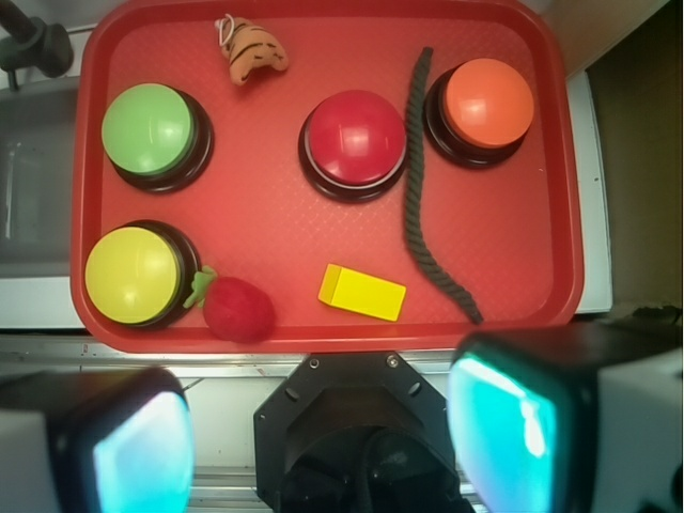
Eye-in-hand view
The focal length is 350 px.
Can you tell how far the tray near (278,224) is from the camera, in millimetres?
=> 285mm.
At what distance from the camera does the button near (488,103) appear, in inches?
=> I'd say 10.3in.
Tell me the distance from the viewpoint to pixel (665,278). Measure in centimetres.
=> That's 24.9cm.
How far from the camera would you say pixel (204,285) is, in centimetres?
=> Estimated at 26.6cm.
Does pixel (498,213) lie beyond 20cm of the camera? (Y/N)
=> Y
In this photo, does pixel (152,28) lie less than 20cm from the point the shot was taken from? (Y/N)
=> N
